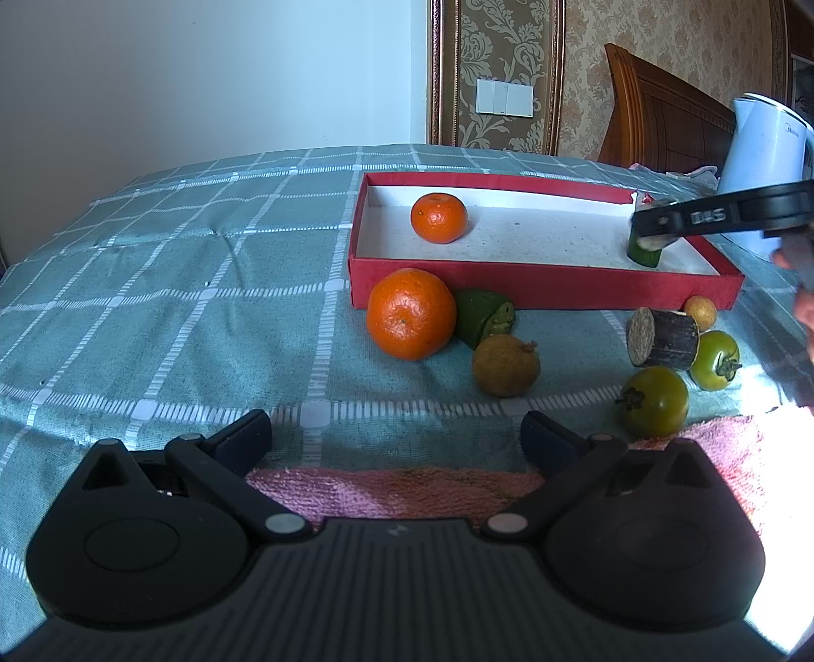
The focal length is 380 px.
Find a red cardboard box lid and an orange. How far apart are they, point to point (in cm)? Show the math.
Red cardboard box lid: pixel (541, 242), depth ≈ 30.0 cm
Orange: pixel (411, 306), depth ≈ 16.9 cm
Gap across the image ≈ 13.1 cm
Depth gap = 30.0 − 16.9 = 13.1 cm
Straight-line distance = √(gap across the image² + depth gap²) = √(13.1² + 13.1²) = 18.5 cm
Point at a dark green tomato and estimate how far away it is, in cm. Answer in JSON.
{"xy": [654, 401], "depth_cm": 12.9}
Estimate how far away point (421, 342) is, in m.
0.173
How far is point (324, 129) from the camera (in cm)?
81.7
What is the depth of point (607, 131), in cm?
97.0
